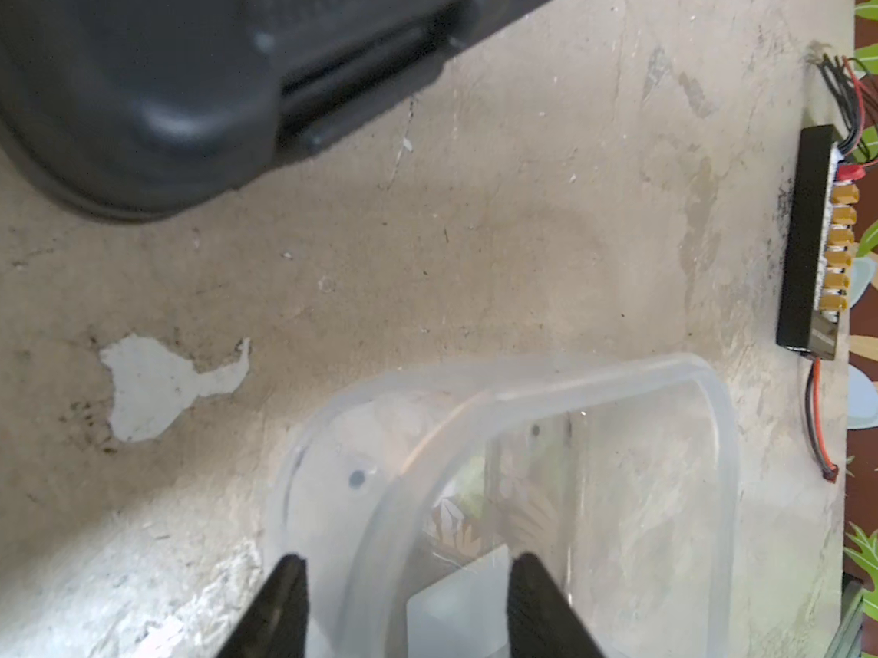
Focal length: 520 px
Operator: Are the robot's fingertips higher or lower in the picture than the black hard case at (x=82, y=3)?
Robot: Lower
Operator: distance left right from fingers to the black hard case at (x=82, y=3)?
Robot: Left 3.0 centimetres
